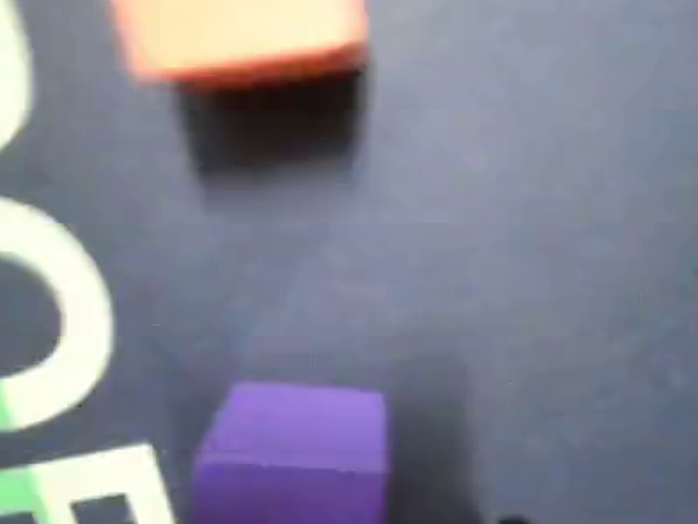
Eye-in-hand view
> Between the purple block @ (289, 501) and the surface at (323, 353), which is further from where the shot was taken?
the surface at (323, 353)
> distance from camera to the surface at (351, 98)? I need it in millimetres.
97 millimetres
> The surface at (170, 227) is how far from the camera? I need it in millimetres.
104 millimetres
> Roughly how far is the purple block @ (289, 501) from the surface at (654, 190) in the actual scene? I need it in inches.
2.9 inches
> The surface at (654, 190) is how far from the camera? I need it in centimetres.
9.7 centimetres
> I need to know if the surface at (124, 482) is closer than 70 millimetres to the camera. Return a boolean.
false
